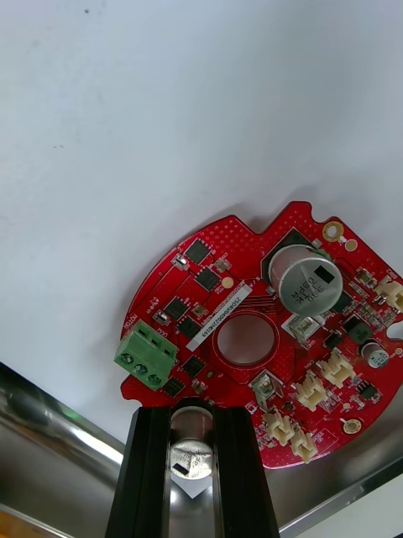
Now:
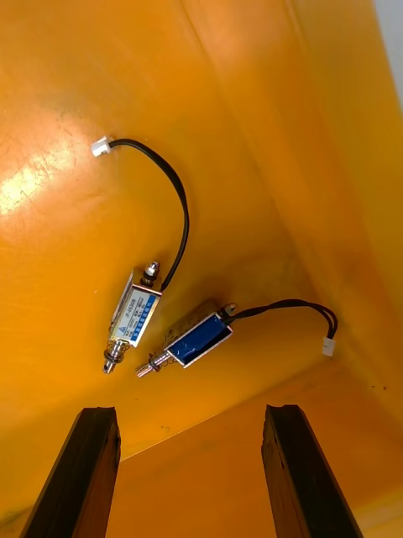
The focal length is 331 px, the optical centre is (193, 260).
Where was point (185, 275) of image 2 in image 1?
out of view
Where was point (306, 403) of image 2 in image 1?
out of view
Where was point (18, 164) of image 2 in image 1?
out of view
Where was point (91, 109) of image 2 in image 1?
out of view
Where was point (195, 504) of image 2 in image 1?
out of view
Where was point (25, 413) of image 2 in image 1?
out of view
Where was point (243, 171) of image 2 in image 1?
out of view
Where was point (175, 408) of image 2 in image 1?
out of view
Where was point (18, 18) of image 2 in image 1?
out of view
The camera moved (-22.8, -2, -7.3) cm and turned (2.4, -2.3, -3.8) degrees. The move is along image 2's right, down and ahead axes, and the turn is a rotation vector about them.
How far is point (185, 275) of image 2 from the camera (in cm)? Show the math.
In image 1: out of view, so can't triangulate
Depth: about 15.2 cm
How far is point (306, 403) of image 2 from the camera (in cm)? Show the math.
In image 1: out of view, so can't triangulate
Depth: about 16.6 cm
